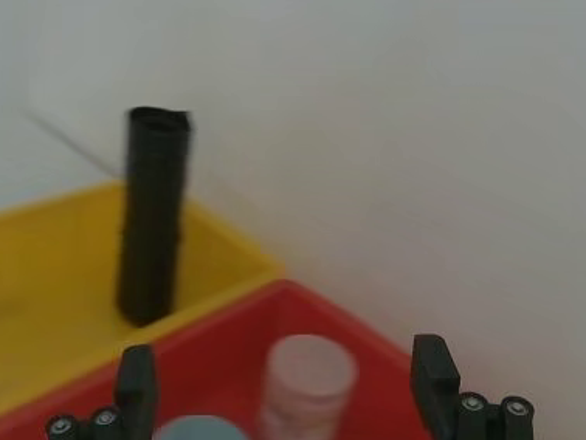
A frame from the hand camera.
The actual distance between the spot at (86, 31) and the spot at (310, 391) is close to 471mm.
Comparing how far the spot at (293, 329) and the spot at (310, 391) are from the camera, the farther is the spot at (293, 329).
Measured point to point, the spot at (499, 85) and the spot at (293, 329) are 208mm apart.
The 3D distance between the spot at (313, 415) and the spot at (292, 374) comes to 26mm.
